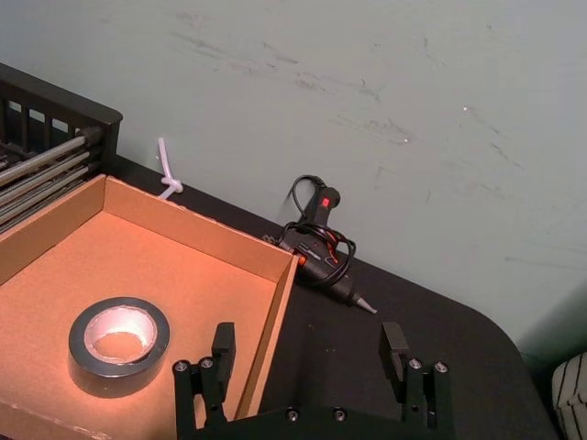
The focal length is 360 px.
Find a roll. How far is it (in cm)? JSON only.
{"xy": [119, 336], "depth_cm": 25.5}
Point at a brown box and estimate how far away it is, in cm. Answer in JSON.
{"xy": [108, 240], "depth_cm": 32.4}
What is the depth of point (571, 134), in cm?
35.0
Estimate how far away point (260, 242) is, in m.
0.34
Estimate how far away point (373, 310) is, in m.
0.37
